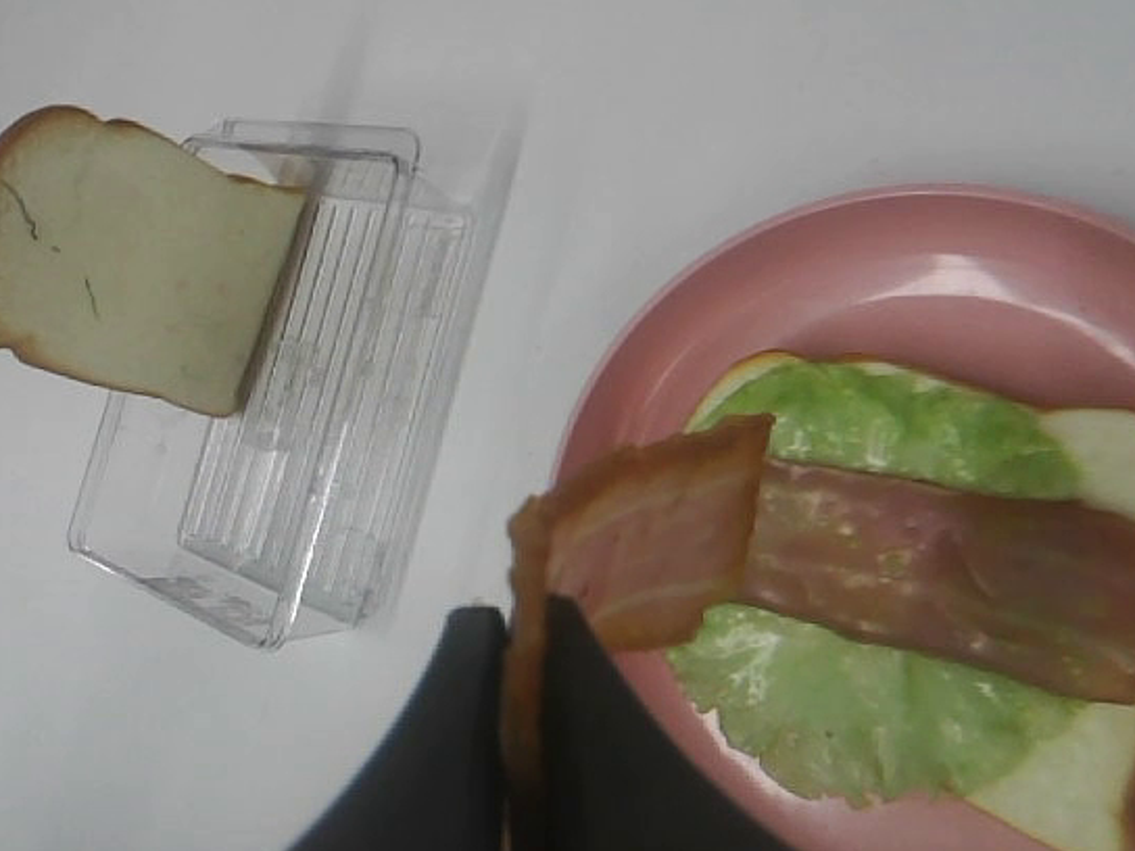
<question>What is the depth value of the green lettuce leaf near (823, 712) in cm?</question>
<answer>About 27.1 centimetres from the camera.</answer>
